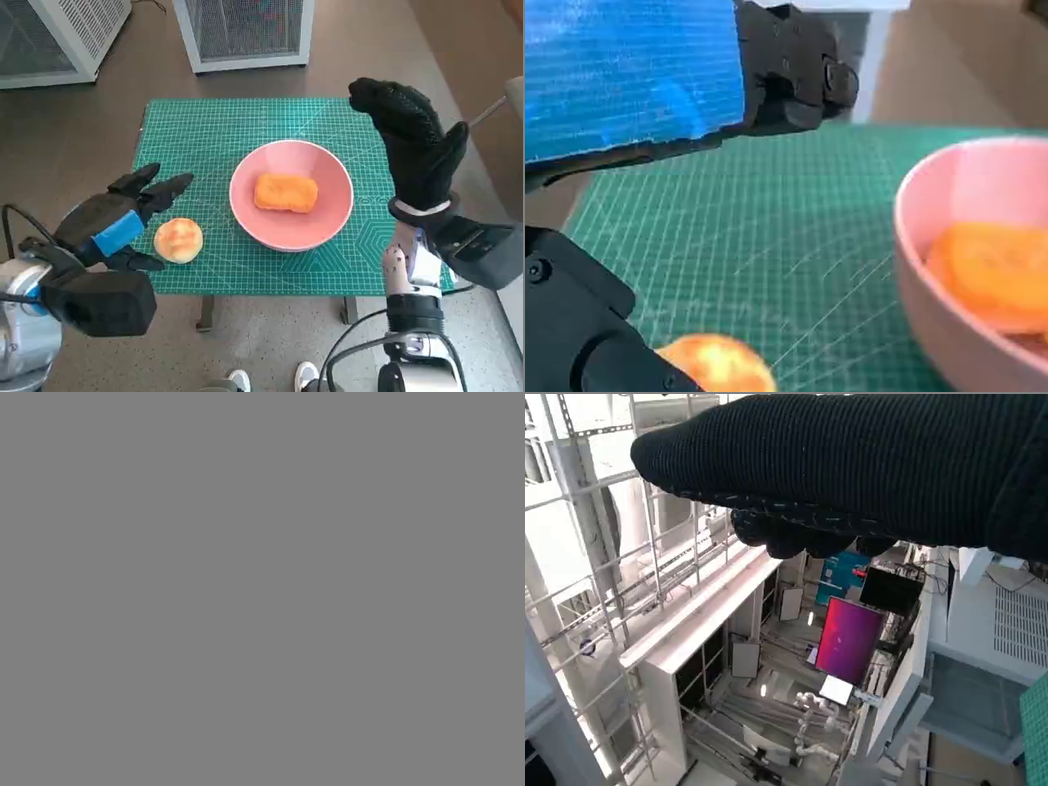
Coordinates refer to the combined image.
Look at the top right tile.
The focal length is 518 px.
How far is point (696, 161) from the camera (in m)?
0.465
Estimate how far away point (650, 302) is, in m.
0.333
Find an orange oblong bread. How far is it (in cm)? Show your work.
Pixel: (1031, 281)
Edge pixels: (1019, 333), (1040, 227)
Apparent size = √((1040 − 1019)² + (333 − 227)²) = 108 px
Real size ≈ 6.3 cm
Depth = focal length × real size ÷ apparent size = 518 × 6.3 ÷ 108 = 30.2 cm
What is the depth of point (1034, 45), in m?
2.429
